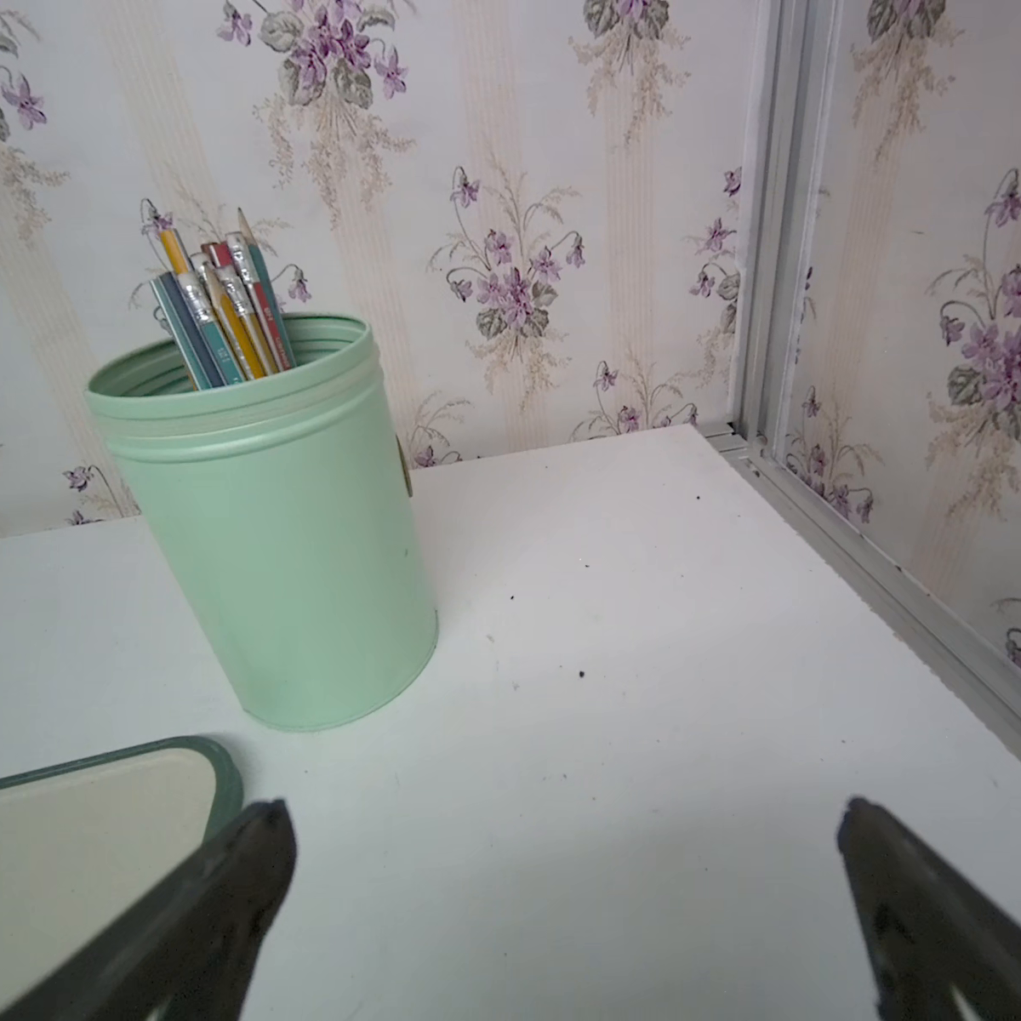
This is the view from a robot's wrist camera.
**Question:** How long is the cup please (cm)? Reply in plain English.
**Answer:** Roughly 15.3cm at its longest.

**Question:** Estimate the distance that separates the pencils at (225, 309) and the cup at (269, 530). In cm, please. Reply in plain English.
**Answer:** About 8.7cm apart.

